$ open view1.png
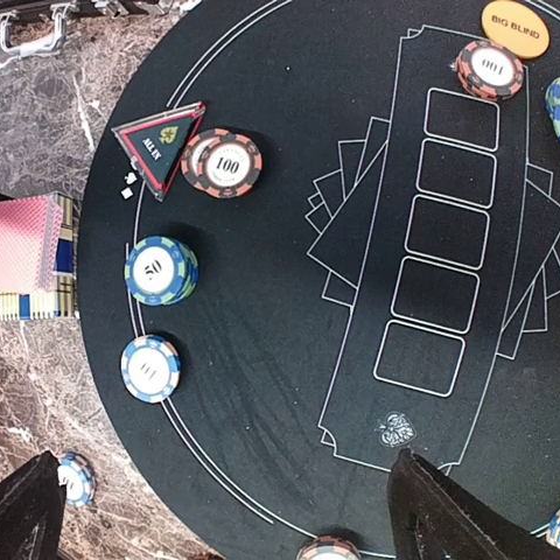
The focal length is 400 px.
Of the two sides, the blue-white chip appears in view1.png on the left.
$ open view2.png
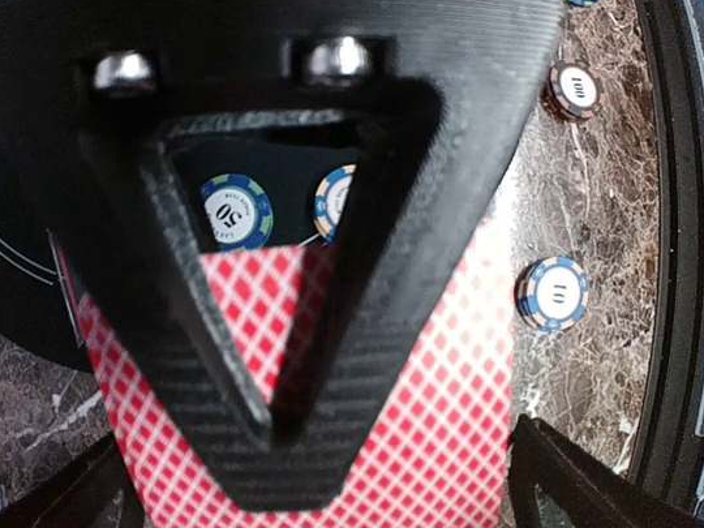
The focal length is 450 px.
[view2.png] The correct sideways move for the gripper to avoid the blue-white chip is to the left.
